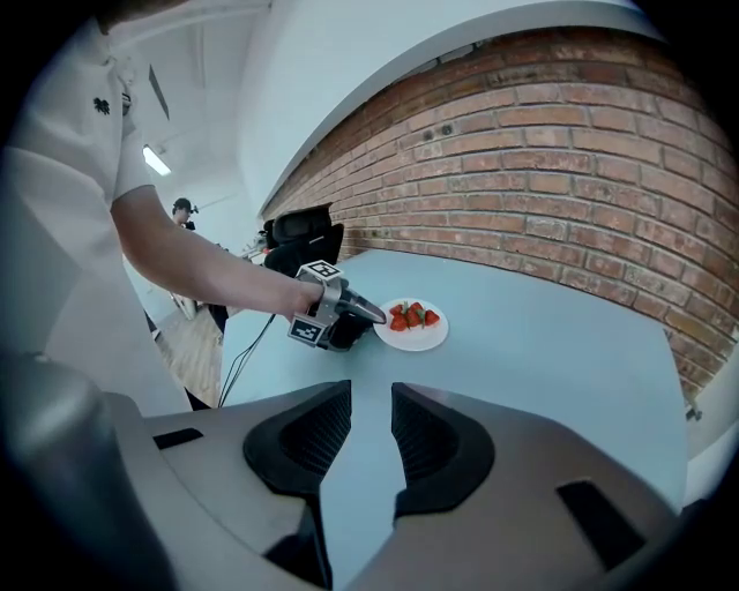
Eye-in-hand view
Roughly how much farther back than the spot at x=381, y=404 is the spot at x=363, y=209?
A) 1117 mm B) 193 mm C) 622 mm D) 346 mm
C) 622 mm
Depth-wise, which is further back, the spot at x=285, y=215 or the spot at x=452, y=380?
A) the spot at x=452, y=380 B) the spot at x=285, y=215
B) the spot at x=285, y=215
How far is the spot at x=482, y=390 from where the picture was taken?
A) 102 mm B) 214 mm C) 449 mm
B) 214 mm
